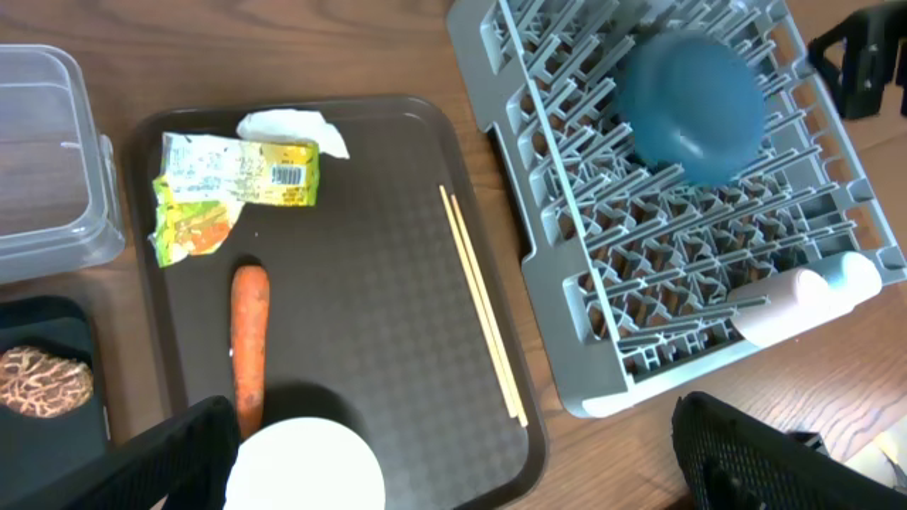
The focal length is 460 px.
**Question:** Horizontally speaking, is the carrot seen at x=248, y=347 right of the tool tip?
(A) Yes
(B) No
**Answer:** (B)

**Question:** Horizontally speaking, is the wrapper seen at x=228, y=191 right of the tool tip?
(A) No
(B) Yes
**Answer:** (A)

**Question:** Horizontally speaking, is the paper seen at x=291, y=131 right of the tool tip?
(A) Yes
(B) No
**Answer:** (B)

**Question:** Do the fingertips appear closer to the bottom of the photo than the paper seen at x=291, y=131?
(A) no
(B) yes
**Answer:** (B)

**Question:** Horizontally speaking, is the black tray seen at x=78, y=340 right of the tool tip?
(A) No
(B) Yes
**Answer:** (A)

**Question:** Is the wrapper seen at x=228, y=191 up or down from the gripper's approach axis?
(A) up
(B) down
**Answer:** (B)

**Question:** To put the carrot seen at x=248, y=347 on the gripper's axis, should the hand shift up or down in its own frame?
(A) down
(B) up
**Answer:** (A)

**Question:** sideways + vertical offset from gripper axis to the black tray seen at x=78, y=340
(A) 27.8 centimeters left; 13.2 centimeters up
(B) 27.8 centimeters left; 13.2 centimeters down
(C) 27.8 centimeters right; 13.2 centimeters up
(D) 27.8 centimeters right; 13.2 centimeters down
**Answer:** (B)

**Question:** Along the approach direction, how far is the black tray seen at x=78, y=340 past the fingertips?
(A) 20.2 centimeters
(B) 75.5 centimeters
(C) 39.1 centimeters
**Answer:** (A)

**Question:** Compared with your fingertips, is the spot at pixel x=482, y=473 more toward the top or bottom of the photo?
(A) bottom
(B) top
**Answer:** (A)

